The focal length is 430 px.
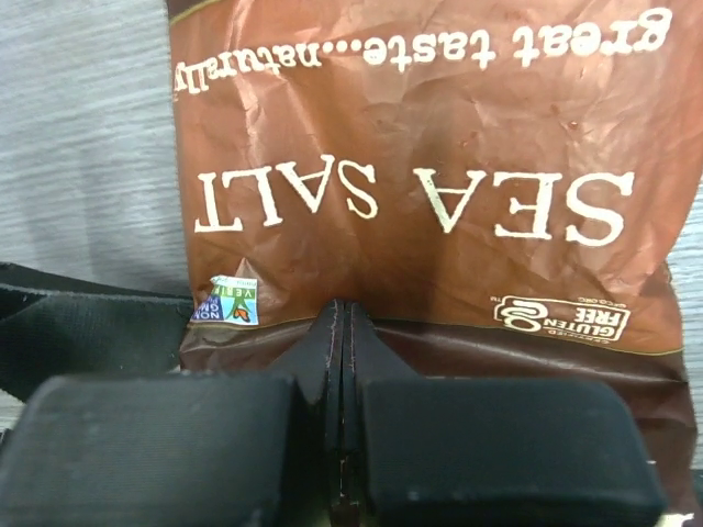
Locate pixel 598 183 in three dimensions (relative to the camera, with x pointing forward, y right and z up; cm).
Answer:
(9.9, 5.7, 1.8)

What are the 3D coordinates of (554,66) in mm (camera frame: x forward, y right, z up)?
(94, 44, 44)

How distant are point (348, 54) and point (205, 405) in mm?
95

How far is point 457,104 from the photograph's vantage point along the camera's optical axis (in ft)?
0.34

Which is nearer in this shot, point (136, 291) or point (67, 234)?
point (136, 291)

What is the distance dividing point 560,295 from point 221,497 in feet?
0.33

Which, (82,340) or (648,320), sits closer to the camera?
(648,320)

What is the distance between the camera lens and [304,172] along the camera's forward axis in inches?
4.68

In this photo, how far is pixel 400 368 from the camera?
0.09 m

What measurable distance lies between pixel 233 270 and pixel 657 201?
115 mm

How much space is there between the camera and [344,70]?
0.11m

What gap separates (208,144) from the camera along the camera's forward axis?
0.402 ft

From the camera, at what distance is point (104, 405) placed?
33 mm

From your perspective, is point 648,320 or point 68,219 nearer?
point 648,320

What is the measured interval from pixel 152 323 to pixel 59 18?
0.12m

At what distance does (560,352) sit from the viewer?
0.12 m

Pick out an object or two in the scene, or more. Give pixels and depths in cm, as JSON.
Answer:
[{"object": "Sea Salt bag", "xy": [439, 198], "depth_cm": 11.1}]

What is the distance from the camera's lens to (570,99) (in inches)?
3.75
